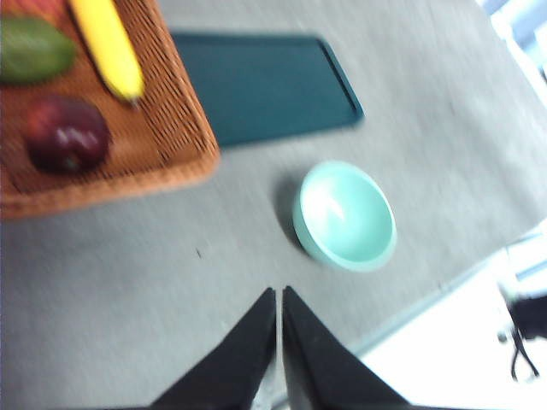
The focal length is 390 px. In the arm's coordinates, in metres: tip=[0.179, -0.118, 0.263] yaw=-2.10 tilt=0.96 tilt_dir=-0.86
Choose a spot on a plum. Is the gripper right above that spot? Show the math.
Plum: pixel (66, 135)
Spot straight below the gripper: (157, 381)
Error right in the image: about -0.104 m
Error up in the image: about 0.163 m
Image right, in the arm's axes = (cos(yaw), sin(yaw)) = (cos(-2.10), sin(-2.10)) = (-0.505, -0.863)
Image up, in the arm's axes = (-sin(yaw), cos(yaw)) = (0.863, -0.505)
Move = error right * image right + error up * image up = -0.104 * (-0.505, -0.863) + 0.163 * (0.863, -0.505) = (0.193, 0.007) m
New position = tip + move = (0.179, -0.118) + (0.193, 0.007) = (0.372, -0.111) m
Distance to move = sqrt(0.193^2 + 0.007^2) = 0.193 m
Lined up (within 0.02 m)? 0.193 >= 0.02, so no
